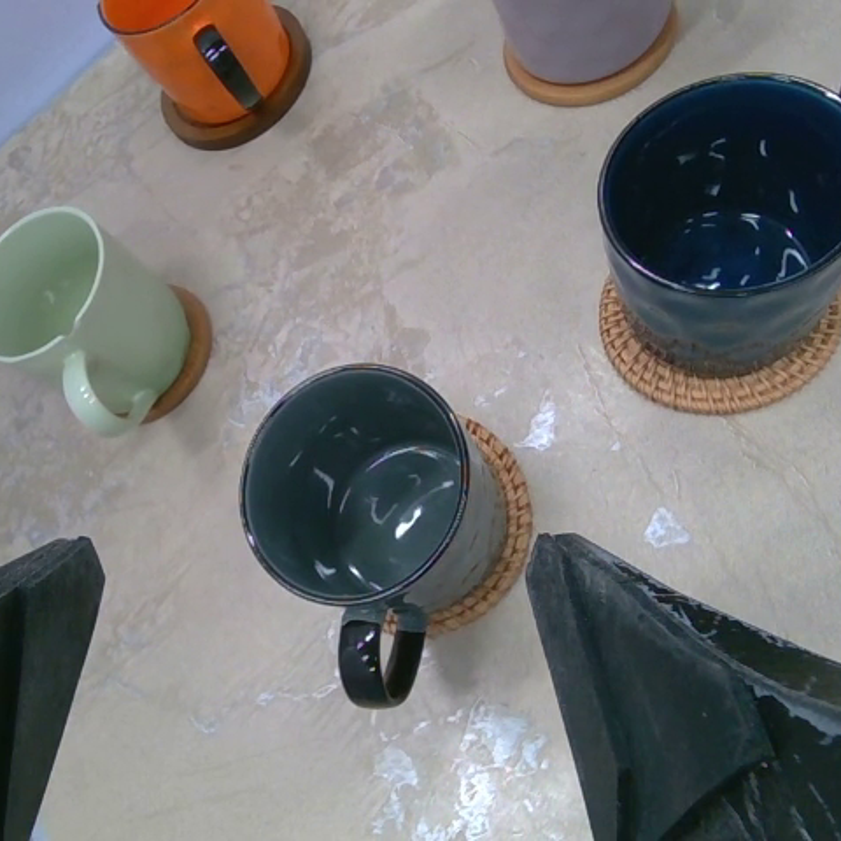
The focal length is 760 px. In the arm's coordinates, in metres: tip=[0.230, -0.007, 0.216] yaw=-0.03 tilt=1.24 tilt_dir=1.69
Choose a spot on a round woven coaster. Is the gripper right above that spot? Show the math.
Round woven coaster: at (703, 395)
Spot straight below the gripper: (519, 650)
Offset right in the image ≈ 0.088 m
Offset up in the image ≈ 0.102 m
Image right, in the arm's axes = (cos(yaw), sin(yaw)) = (cos(-0.03), sin(-0.03)) = (1.000, -0.030)
Image up, in the arm's axes = (-sin(yaw), cos(yaw)) = (0.030, 1.000)
Move = offset right × image right + offset up × image up = 0.088 × (1.000, -0.030) + 0.102 × (0.030, 1.000) = (0.091, 0.099) m
Goal = tip + move = (0.230, -0.007) + (0.091, 0.099) = (0.321, 0.092) m
Distance to move = √(0.091² + 0.099²) = 0.134 m
Lined up (within 0.02 m)? 0.134 ≥ 0.02, so no
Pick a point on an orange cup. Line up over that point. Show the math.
Orange cup: at (207, 44)
Spot straight below the gripper: (519, 650)
Offset right in the image ≈ -0.127 m
Offset up in the image ≈ 0.309 m
Image right, in the arm's axes = (cos(yaw), sin(yaw)) = (cos(-0.03), sin(-0.03)) = (1.000, -0.030)
Image up, in the arm's axes = (-sin(yaw), cos(yaw)) = (0.030, 1.000)
Move = offset right × image right + offset up × image up = -0.127 × (1.000, -0.030) + 0.309 × (0.030, 1.000) = (-0.118, 0.313) m
Goal = tip + move = (0.230, -0.007) + (-0.118, 0.313) = (0.112, 0.306) m
Distance to move = √((-0.118)² + 0.313²) = 0.335 m
Lined up already (within 0.02 m)? 0.335 ≥ 0.02, so no
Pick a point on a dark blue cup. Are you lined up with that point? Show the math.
Dark blue cup: at (740, 184)
Spot straight below the gripper: (519, 650)
Offset right in the image ≈ 0.111 m
Offset up in the image ≈ 0.168 m
Image right, in the arm's axes = (cos(yaw), sin(yaw)) = (cos(-0.03), sin(-0.03)) = (1.000, -0.030)
Image up, in the arm's axes = (-sin(yaw), cos(yaw)) = (0.030, 1.000)
Move = offset right × image right + offset up × image up = 0.111 × (1.000, -0.030) + 0.168 × (0.030, 1.000) = (0.116, 0.165) m
Goal = tip + move = (0.230, -0.007) + (0.116, 0.165) = (0.346, 0.158) m
Distance to move = √(0.116² + 0.165²) = 0.202 m
Lined up (within 0.02 m)? 0.202 ≥ 0.02, so no
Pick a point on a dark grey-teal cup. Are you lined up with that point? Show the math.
Dark grey-teal cup: at (374, 507)
Spot straight below the gripper: (519, 650)
Offset right in the image ≈ -0.061 m
Offset up in the image ≈ 0.065 m
Image right, in the arm's axes = (cos(yaw), sin(yaw)) = (cos(-0.03), sin(-0.03)) = (1.000, -0.030)
Image up, in the arm's axes = (-sin(yaw), cos(yaw)) = (0.030, 1.000)
Move = offset right × image right + offset up × image up = -0.061 × (1.000, -0.030) + 0.065 × (0.030, 1.000) = (-0.059, 0.067) m
Goal = tip + move = (0.230, -0.007) + (-0.059, 0.067) = (0.171, 0.060) m
Distance to move = √((-0.059)² + 0.067²) = 0.089 m
Lined up (within 0.02 m)? 0.089 ≥ 0.02, so no
